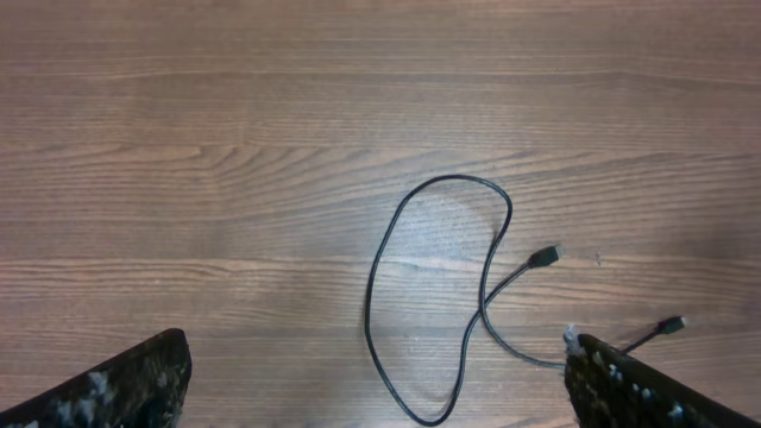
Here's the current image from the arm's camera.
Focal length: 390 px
The distance from the fingertips to the small plug at x=548, y=255 is 37.0 cm.
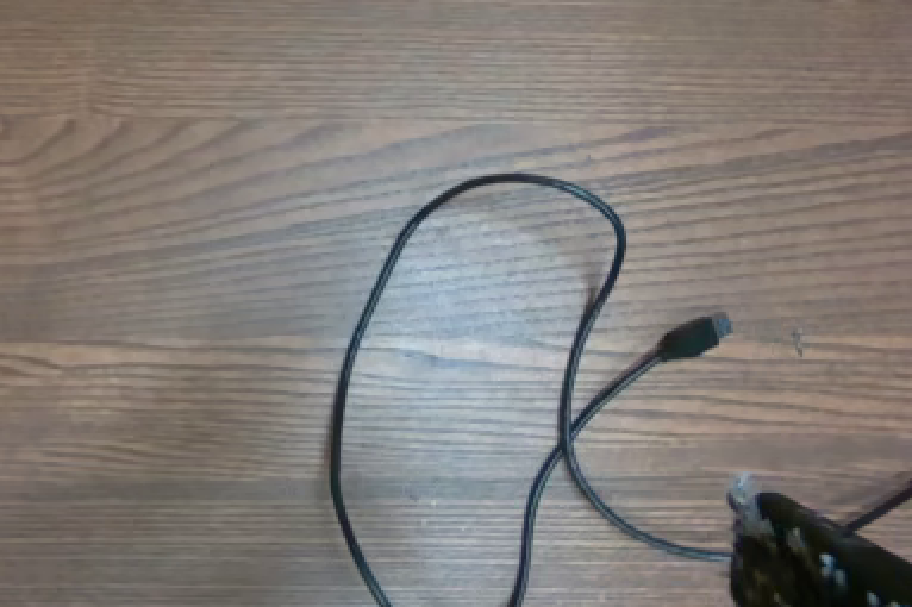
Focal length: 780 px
The distance from the fingertips to the small plug at x=698, y=334 is 36.8 cm.
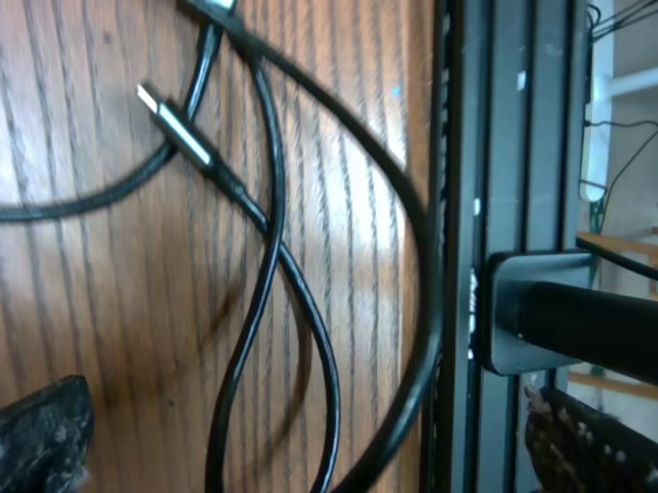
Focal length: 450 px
The distance from the fingertips to the small plug at x=180, y=130 is 8.9 cm.
